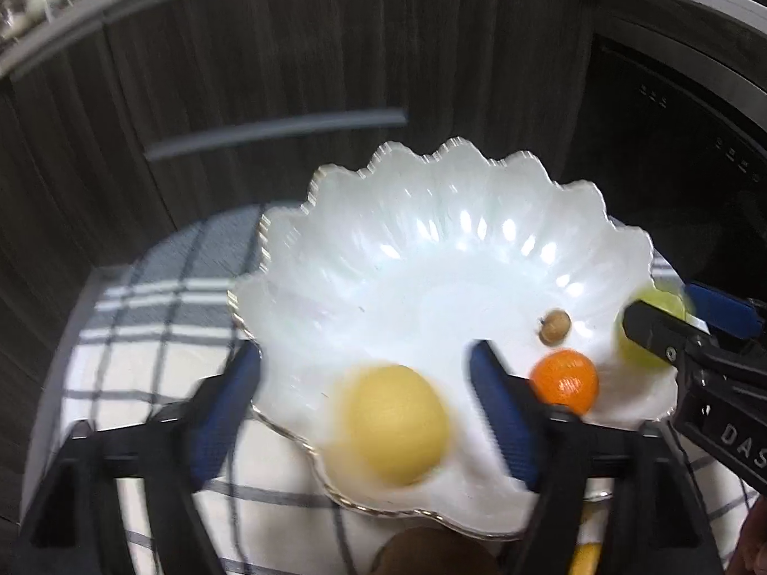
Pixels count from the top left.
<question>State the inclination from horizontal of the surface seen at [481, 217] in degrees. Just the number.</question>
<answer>45</answer>
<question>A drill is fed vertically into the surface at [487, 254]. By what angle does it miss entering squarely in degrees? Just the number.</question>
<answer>23</answer>
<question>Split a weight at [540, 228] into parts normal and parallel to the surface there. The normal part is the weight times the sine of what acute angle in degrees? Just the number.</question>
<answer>41</answer>
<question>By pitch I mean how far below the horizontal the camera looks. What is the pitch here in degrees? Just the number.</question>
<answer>50</answer>
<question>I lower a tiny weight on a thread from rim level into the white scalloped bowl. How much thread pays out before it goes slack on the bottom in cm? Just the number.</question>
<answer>6.5</answer>
